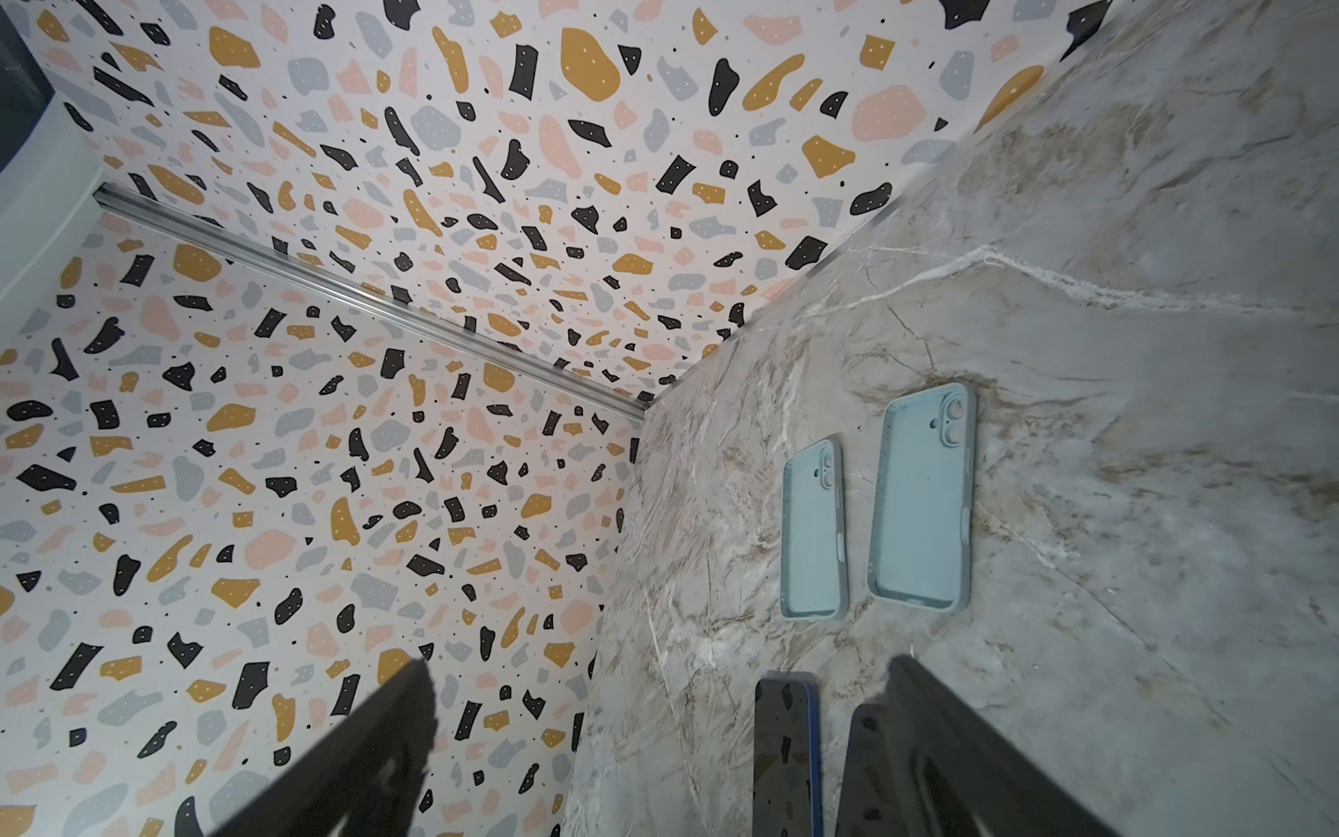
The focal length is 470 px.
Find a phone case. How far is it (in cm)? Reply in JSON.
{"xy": [923, 495], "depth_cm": 34.4}
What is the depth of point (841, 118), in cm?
46.1
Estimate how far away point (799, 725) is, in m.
0.37
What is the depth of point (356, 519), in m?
0.79
